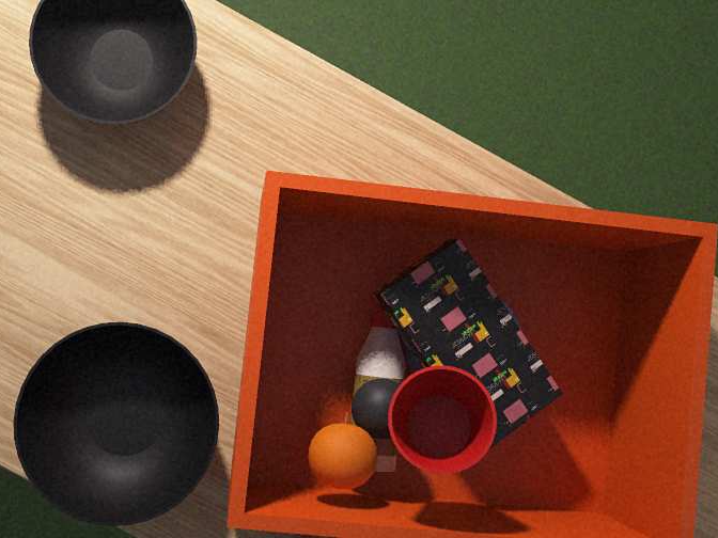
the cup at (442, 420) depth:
0.871 m
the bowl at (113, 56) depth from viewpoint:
0.955 m
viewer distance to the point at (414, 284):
0.881 m
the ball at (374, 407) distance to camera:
0.867 m
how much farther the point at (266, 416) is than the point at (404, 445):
0.145 m
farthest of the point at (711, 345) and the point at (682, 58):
the point at (682, 58)
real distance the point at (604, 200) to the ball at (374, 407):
0.974 m
